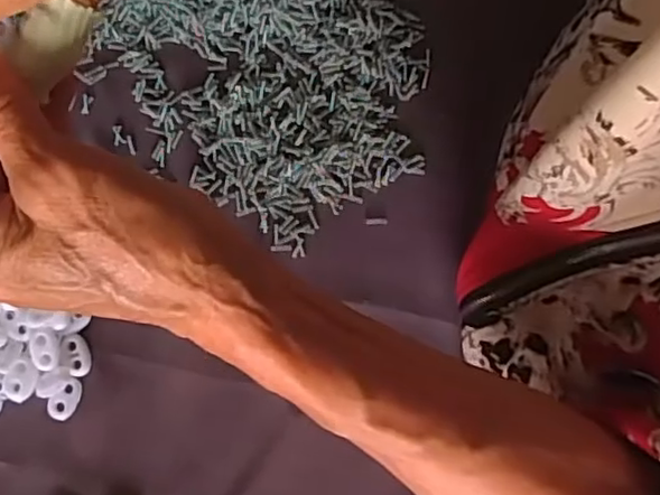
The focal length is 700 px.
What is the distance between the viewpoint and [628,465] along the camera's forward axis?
29.2cm

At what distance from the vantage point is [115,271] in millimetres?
200

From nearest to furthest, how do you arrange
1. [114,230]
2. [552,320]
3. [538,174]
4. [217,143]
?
[114,230] < [538,174] < [552,320] < [217,143]

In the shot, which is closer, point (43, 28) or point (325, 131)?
point (43, 28)

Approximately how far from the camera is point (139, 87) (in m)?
0.394

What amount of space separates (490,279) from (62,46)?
0.236 meters

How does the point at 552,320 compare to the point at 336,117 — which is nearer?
the point at 552,320

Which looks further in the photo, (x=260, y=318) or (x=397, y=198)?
(x=397, y=198)

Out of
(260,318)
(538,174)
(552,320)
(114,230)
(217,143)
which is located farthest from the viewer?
(217,143)

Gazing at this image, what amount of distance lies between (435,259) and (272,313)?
197mm

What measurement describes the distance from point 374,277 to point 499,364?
77 mm

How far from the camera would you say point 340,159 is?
1.320 ft

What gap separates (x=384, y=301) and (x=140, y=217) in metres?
0.220

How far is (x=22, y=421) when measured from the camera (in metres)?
0.356

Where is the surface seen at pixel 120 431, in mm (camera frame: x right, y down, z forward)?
(-112, 98, 367)

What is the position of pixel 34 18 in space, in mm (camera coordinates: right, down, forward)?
(-95, -74, 208)

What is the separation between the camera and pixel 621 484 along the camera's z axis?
0.929 ft

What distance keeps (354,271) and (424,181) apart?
6.6 cm

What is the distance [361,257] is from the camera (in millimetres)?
401

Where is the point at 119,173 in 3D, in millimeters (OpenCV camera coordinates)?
(-63, -22, 200)

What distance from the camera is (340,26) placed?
41.4 cm

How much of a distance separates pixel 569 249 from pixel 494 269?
0.035m

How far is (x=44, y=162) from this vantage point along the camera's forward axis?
18.8 centimetres
